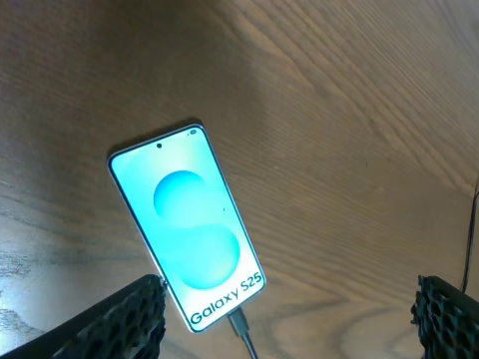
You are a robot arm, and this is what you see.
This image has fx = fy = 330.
Going 20 centimetres along the direction the fingers point: short of the phone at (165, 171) still? True or false?

false

does the tool need to go right to center on the phone
True or false?

false

